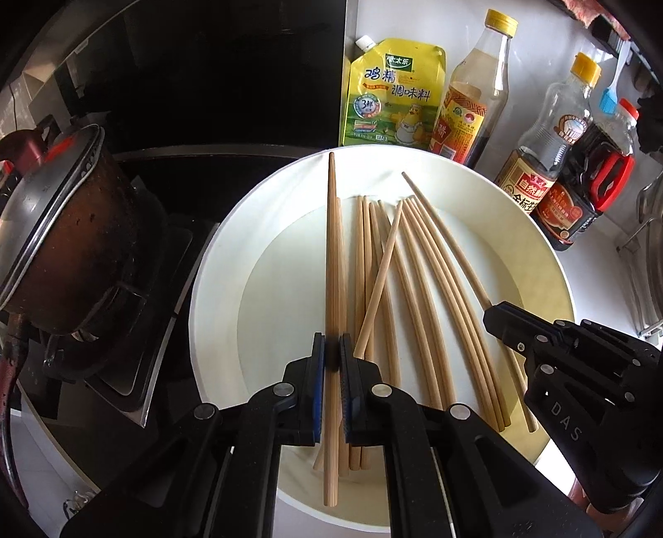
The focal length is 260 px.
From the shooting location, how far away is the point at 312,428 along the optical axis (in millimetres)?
63

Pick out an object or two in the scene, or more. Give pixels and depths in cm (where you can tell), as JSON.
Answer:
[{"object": "yellow seasoning pouch", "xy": [390, 95], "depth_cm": 26.7}, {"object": "dark pot", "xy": [62, 232]}, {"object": "white bowl", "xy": [551, 265]}]

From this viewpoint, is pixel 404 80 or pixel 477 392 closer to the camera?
pixel 477 392

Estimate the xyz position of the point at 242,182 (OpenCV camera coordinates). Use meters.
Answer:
(-0.114, -0.121, 0.296)

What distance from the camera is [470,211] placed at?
0.746 ft

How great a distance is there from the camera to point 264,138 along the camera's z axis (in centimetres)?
30.8

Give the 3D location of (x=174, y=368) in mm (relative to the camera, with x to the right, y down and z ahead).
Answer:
(-144, 84, 190)

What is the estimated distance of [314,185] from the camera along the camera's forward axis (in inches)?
8.51

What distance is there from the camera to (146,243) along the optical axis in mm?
189

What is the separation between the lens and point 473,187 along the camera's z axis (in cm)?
21.0

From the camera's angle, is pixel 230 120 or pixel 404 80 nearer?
pixel 404 80

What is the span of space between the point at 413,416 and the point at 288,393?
0.040 meters

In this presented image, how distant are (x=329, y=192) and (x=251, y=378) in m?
0.144

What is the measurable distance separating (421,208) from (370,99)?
6.73 inches

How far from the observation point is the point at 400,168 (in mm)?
223

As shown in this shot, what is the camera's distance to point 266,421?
2.42 inches

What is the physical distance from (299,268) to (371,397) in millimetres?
147

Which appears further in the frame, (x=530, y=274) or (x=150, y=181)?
(x=150, y=181)
